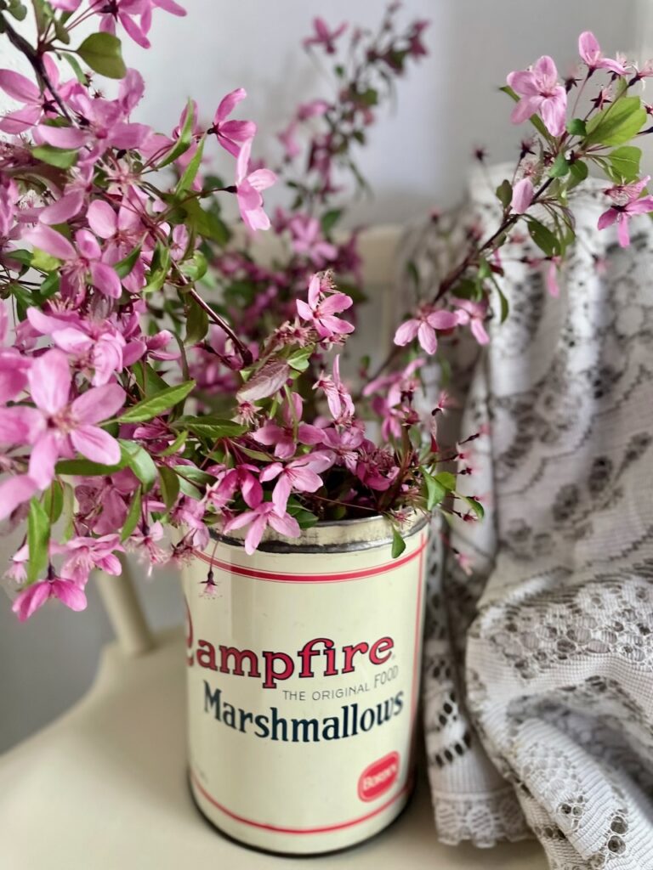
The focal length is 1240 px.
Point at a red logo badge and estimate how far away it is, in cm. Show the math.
Pixel: (378, 776)
Opposite edges: (360, 799), (398, 753)
Size in pixels = √((398 - 360)² + (799 - 753)²) = 60 px
Physical size ≈ 3.2 cm
Distance from the camera = focal length · physical size / size in pixels = 1240 · 3.2 / 60 = 66.1 cm
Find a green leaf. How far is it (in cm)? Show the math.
Pixel: (37, 540)
Opposite edges: (36, 579), (37, 499)
Size in pixels = √((37 - 36)² + (579 - 499)²) = 80 px
Physical size ≈ 3.2 cm
Distance from the camera = focal length · physical size / size in pixels = 1240 · 3.2 / 80 = 49.6 cm
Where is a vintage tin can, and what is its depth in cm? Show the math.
Pixel: (303, 684)
Opposite edges: (283, 850), (325, 524)
Size in pixels = √((325 - 283)² + (850 - 524)²) = 329 px
Physical size ≈ 16.8 cm
Distance from the camera = focal length · physical size / size in pixels = 1240 · 16.8 / 329 = 63.3 cm
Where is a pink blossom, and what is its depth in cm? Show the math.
Pixel: (95, 128)
Opposite edges: (35, 129), (150, 128)
Size in pixels = √((150 - 35)² + (129 - 128)²) = 115 px
Physical size ≈ 4.5 cm
Distance from the camera = focal length · physical size / size in pixels = 1240 · 4.5 / 115 = 48.5 cm
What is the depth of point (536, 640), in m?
0.647
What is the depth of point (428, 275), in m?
0.800
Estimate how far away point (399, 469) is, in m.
0.575
